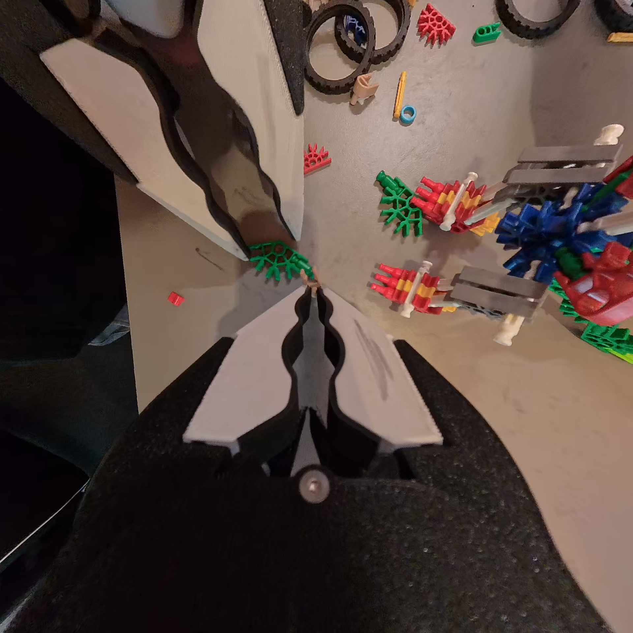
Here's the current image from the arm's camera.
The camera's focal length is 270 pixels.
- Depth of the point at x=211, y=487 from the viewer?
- About 51 millimetres.
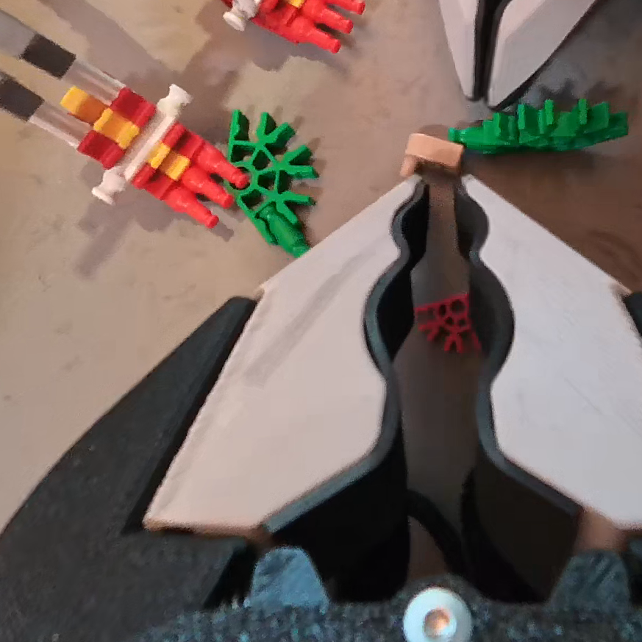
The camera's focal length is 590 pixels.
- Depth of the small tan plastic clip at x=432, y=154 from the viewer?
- About 146 millimetres.
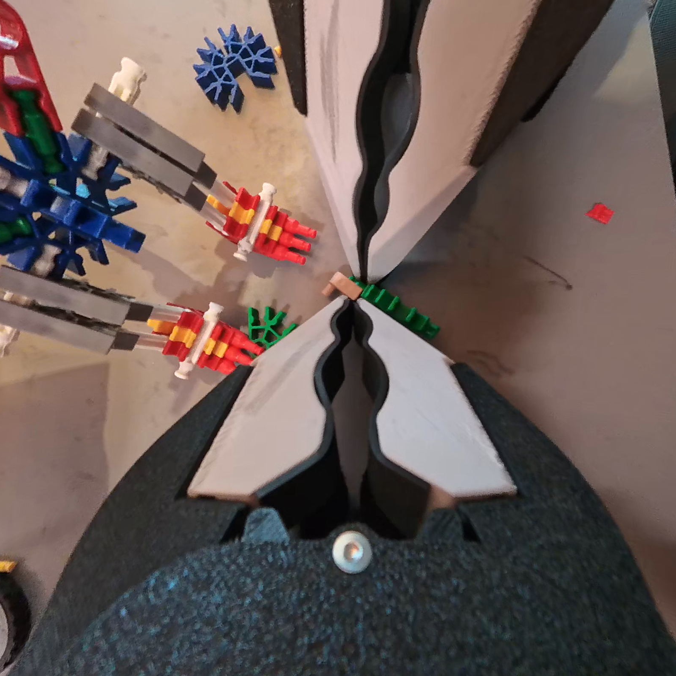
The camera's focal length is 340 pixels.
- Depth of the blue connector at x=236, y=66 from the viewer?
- About 162 millimetres.
